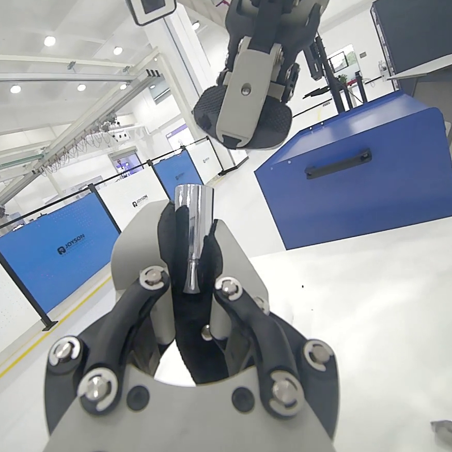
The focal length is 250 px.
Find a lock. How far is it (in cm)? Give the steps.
Position in the image: (192, 237)
Edges: (193, 184), (193, 294)
Span in the image = 294 - 184 = 110 px
True span ≈ 5.1 cm
Distance = focal length × true span / span in the image = 250 × 5.1 / 110 = 11.6 cm
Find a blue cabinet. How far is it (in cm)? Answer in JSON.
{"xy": [356, 174], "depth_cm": 56.1}
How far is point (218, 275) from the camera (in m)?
0.098
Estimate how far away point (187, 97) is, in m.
5.550
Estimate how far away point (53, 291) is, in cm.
292.1
